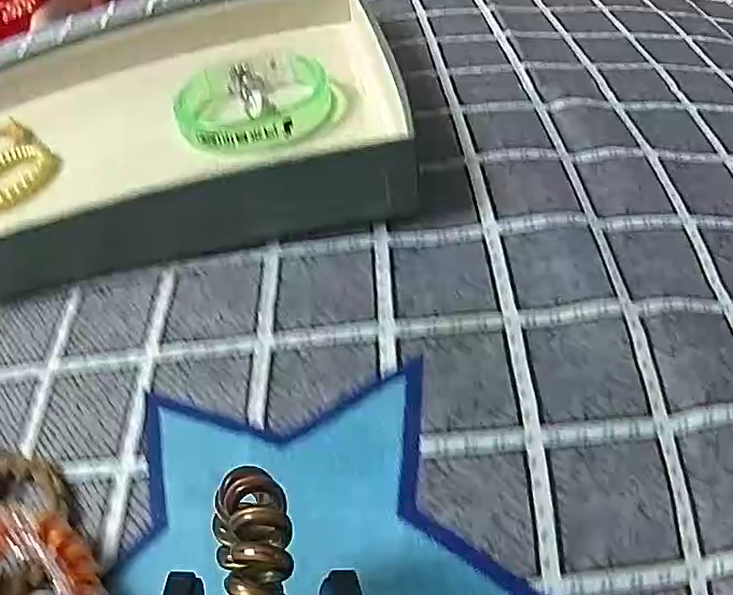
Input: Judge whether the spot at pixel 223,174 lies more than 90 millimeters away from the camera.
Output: yes
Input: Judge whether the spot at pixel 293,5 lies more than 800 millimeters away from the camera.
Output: no
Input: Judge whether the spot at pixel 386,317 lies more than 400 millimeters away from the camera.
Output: no
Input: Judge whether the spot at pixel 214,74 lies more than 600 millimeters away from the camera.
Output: no
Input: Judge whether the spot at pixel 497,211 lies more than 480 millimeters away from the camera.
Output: no
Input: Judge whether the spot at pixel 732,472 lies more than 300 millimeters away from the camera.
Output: no
